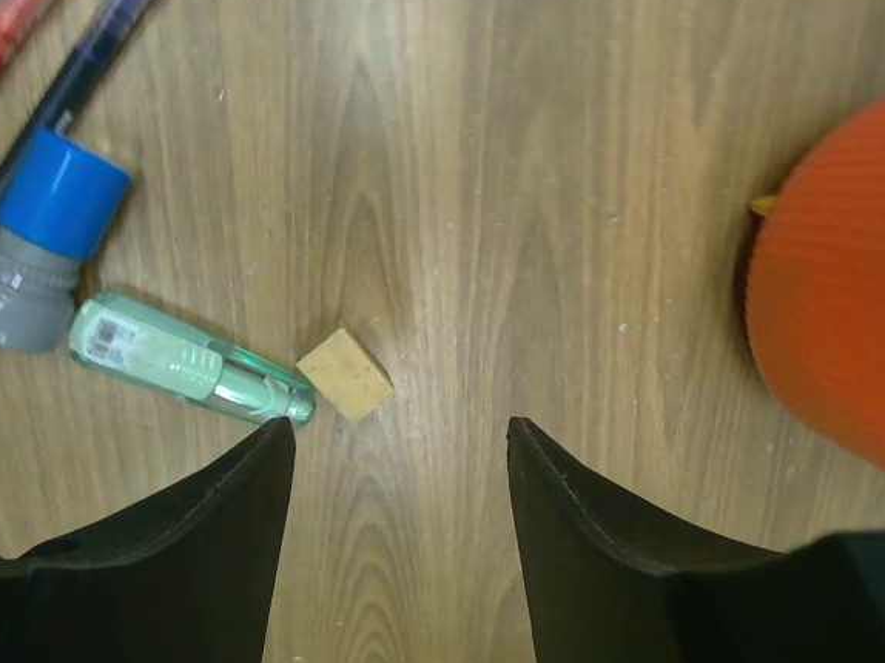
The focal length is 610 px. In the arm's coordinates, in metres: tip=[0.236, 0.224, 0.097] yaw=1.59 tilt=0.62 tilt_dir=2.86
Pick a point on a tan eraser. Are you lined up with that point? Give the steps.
Tan eraser: pixel (344, 375)
Spot straight below the gripper: (364, 350)
Offset right in the picture ~ -0.007 m
Offset up in the picture ~ -0.009 m
Picture right, in the arm's axes = (cos(yaw), sin(yaw)) = (cos(1.59), sin(1.59)) = (-0.019, 1.000)
Picture up, in the arm's axes = (-sin(yaw), cos(yaw)) = (-1.000, -0.019)
Move = offset right * picture right + offset up * picture up = -0.007 * (-0.019, 1.000) + (-0.009) * (-1.000, -0.019) = (0.009, -0.007) m
New position = tip + move = (0.236, 0.224) + (0.009, -0.007) = (0.245, 0.217) m
Length of the move = sqrt(0.009**2 + (-0.007)**2) = 0.011 m
Lined up (within 0.02 m)? 0.011 < 0.02, so yes
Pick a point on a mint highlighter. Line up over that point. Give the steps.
Mint highlighter: pixel (188, 356)
Spot straight below the gripper: (364, 350)
Offset right in the picture ~ -0.061 m
Offset up in the picture ~ 0.001 m
Picture right, in the arm's axes = (cos(yaw), sin(yaw)) = (cos(1.59), sin(1.59)) = (-0.019, 1.000)
Picture up, in the arm's axes = (-sin(yaw), cos(yaw)) = (-1.000, -0.019)
Move = offset right * picture right + offset up * picture up = -0.061 * (-0.019, 1.000) + 0.001 * (-1.000, -0.019) = (0.000, -0.061) m
New position = tip + move = (0.236, 0.224) + (0.000, -0.061) = (0.236, 0.163) m
Length of the move = sqrt(0.000**2 + (-0.061)**2) = 0.061 m
Lined up already (within 0.02 m)? 0.061 >= 0.02, so no
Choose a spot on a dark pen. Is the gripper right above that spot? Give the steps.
Dark pen: pixel (80, 71)
Spot straight below the gripper: (364, 350)
Offset right in the picture ~ -0.083 m
Offset up in the picture ~ 0.094 m
Picture right, in the arm's axes = (cos(yaw), sin(yaw)) = (cos(1.59), sin(1.59)) = (-0.019, 1.000)
Picture up, in the arm's axes = (-sin(yaw), cos(yaw)) = (-1.000, -0.019)
Move = offset right * picture right + offset up * picture up = -0.083 * (-0.019, 1.000) + 0.094 * (-1.000, -0.019) = (-0.092, -0.085) m
New position = tip + move = (0.236, 0.224) + (-0.092, -0.085) = (0.144, 0.139) m
Length of the move = sqrt((-0.092)**2 + (-0.085)**2) = 0.125 m
Lined up (within 0.02 m)? 0.125 >= 0.02, so no
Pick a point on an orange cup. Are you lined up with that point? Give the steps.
Orange cup: pixel (836, 287)
Spot straight below the gripper: (364, 350)
Offset right in the picture ~ 0.151 m
Offset up in the picture ~ 0.024 m
Picture right, in the arm's axes = (cos(yaw), sin(yaw)) = (cos(1.59), sin(1.59)) = (-0.019, 1.000)
Picture up, in the arm's axes = (-sin(yaw), cos(yaw)) = (-1.000, -0.019)
Move = offset right * picture right + offset up * picture up = 0.151 * (-0.019, 1.000) + 0.024 * (-1.000, -0.019) = (-0.027, 0.151) m
New position = tip + move = (0.236, 0.224) + (-0.027, 0.151) = (0.209, 0.375) m
Length of the move = sqrt((-0.027)**2 + 0.151**2) = 0.153 m
Lined up (within 0.02 m)? 0.153 >= 0.02, so no
